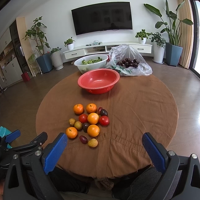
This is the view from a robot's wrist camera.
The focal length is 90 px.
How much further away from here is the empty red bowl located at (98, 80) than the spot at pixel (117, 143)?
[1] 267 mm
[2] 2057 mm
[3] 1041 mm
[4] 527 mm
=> 1
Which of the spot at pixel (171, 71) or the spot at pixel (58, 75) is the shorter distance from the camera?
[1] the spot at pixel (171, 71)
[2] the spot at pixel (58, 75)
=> 1
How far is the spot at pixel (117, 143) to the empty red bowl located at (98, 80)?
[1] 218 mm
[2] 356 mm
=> 2
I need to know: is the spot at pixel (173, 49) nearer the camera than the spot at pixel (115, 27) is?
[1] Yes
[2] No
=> 1
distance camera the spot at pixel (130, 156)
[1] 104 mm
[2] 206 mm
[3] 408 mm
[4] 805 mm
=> 2
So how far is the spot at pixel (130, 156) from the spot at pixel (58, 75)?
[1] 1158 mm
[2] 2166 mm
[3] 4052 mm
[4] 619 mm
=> 2
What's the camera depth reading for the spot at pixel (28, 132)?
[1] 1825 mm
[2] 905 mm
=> 2
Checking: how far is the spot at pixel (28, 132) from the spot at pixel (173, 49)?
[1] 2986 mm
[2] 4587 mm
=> 1
